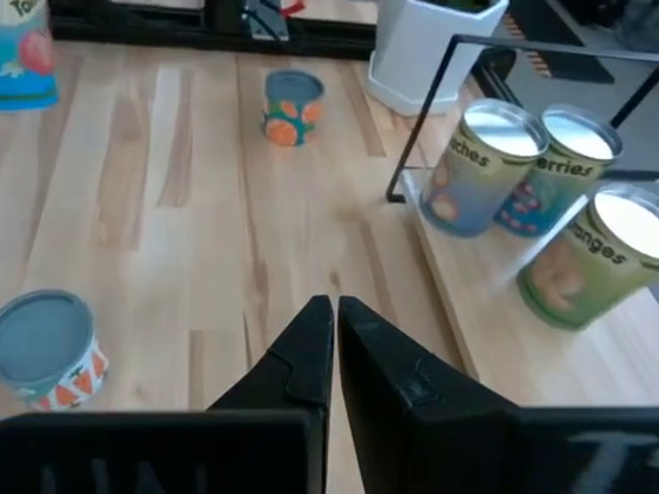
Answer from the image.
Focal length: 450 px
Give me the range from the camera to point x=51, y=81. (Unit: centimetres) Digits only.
30.9
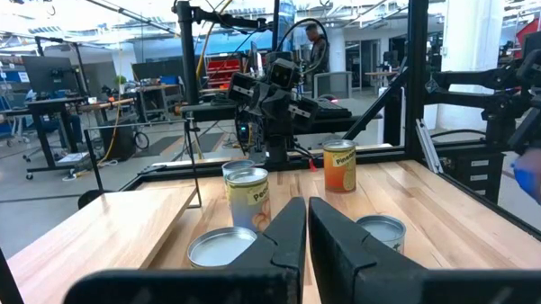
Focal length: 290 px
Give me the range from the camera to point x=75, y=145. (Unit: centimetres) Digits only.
451.5
